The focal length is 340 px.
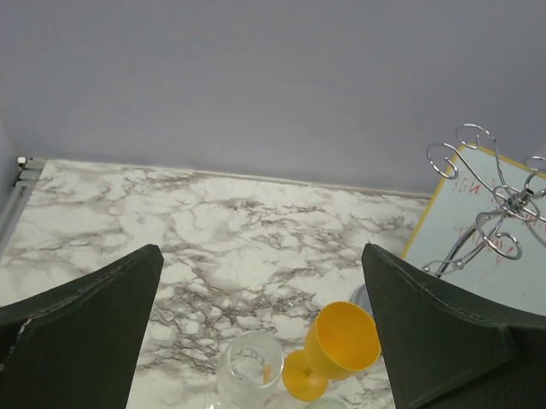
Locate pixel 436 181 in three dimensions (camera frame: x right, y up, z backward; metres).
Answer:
(0.443, 0.063, -0.910)

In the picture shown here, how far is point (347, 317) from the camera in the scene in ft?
1.428

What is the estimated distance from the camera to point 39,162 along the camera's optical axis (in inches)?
26.36

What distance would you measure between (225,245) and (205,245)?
3.7cm

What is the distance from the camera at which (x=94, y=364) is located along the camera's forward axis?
9.5 centimetres

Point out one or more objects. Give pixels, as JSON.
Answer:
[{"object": "clear glass", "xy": [248, 369]}, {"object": "orange glass", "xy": [339, 343]}]

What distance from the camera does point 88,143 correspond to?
680 millimetres

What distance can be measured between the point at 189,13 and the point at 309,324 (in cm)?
54.2

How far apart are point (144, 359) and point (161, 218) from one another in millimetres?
260

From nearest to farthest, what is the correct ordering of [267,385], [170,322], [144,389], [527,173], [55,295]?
[55,295] → [267,385] → [144,389] → [170,322] → [527,173]

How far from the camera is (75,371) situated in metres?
0.086

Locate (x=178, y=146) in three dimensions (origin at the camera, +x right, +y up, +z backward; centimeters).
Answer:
(-19.8, 12.2, -71.6)

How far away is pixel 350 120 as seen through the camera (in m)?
0.728

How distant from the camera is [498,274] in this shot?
0.664m

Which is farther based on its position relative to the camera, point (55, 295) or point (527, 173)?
point (527, 173)

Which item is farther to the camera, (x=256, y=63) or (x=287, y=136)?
(x=287, y=136)

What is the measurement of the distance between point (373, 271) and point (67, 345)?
104 millimetres

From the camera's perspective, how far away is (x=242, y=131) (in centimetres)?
71.2
